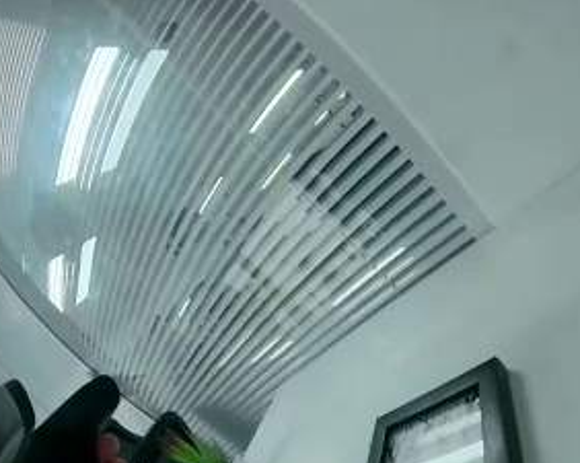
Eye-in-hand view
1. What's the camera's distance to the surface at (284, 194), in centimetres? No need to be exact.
Close to 50 cm.
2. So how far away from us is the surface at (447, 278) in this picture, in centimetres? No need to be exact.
I'd estimate 34 cm.
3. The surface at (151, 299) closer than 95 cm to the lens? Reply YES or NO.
YES.
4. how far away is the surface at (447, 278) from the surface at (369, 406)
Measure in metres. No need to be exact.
About 0.18 m apart.
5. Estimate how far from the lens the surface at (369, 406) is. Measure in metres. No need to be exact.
About 0.27 m from the camera.
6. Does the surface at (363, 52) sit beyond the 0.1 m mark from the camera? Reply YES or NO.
YES.
